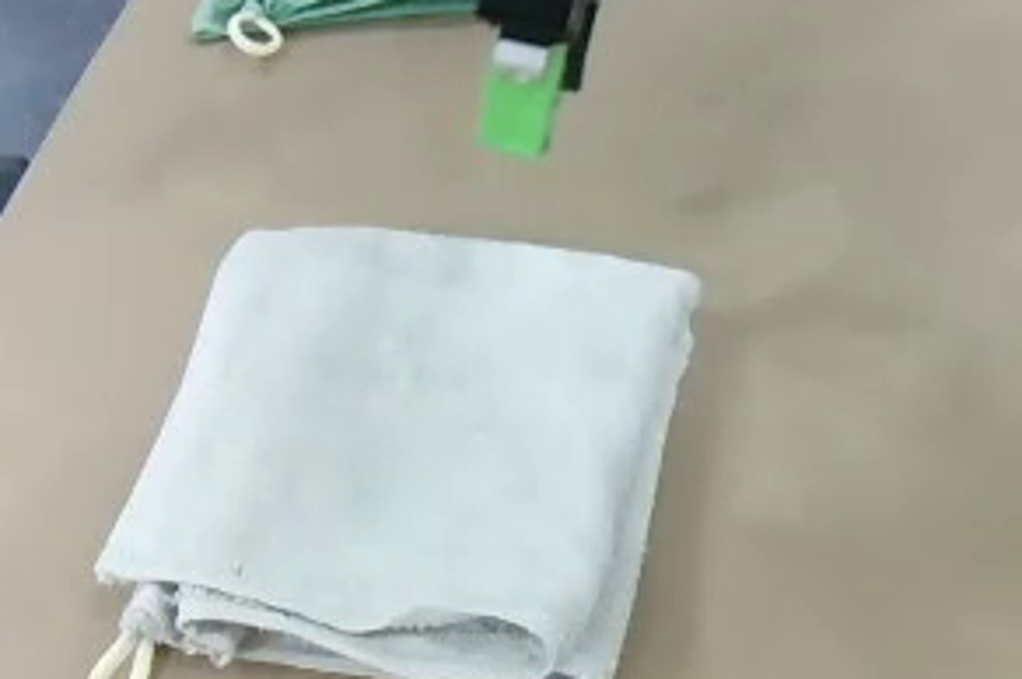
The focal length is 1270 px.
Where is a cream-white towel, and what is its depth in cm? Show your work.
Position in the image: (400, 470)
Edges: (144, 470), (649, 524)
Size in the image = √((649 - 144)² + (524 - 470)²) = 508 px
Physical size ≈ 17.4 cm
Distance = focal length × physical size / size in the image = 1270 × 17.4 / 508 = 43.5 cm
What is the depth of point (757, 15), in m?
0.612
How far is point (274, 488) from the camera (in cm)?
41.0
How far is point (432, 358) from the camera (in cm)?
44.5
